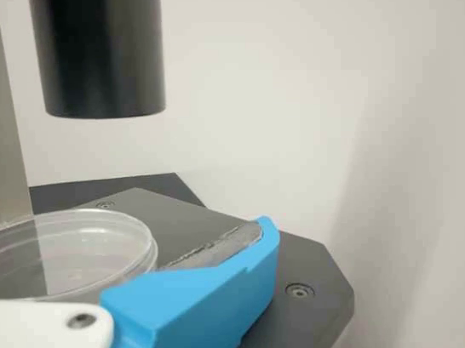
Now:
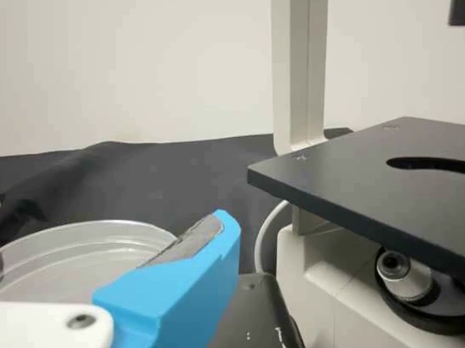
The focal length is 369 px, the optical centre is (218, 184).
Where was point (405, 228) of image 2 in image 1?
out of view
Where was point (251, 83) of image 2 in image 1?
hidden
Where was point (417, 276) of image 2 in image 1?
out of view
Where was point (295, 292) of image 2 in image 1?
out of view
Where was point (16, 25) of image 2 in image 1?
out of view
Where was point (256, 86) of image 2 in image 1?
hidden
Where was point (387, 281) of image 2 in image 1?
out of view
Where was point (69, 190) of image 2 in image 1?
out of view
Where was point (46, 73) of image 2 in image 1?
out of view
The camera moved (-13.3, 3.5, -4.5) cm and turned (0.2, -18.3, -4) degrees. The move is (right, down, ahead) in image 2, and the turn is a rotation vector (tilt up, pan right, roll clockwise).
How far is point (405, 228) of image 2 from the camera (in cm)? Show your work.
Same point in image 1: out of view, so can't triangulate
Depth: about 16.2 cm
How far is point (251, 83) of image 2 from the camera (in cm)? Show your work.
Same point in image 1: hidden, so can't triangulate
Depth: about 91.8 cm
